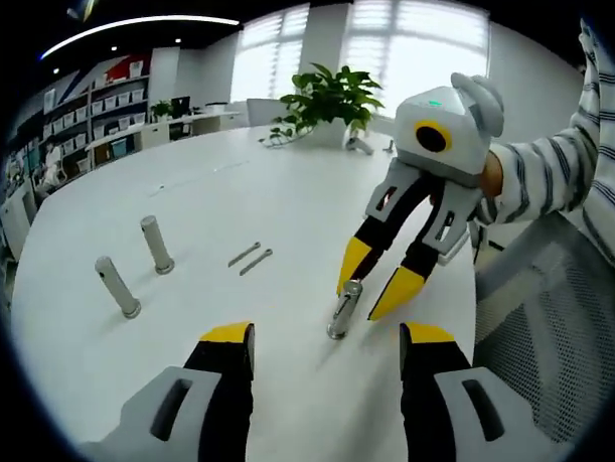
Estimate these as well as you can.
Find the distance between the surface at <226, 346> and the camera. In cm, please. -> 7.9 cm.
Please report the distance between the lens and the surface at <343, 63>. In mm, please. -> 2027 mm.
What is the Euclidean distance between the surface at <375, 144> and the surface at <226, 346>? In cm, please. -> 119.9 cm.
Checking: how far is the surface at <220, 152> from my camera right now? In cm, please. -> 63.2 cm.
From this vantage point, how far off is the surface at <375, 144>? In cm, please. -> 107.1 cm.
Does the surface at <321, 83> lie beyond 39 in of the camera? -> No.
